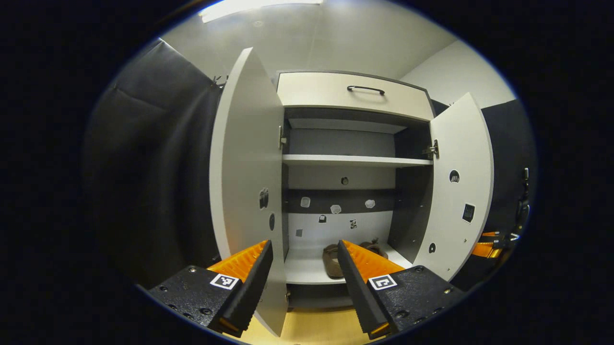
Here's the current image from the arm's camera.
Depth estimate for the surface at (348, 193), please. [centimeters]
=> around 62.4 cm
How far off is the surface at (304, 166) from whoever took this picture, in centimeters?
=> around 62.2 cm
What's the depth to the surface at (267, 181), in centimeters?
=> around 25.8 cm
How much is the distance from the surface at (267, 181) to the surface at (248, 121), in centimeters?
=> around 12.7 cm
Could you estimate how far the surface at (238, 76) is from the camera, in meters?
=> around 0.117 m
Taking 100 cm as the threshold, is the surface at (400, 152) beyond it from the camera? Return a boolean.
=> false
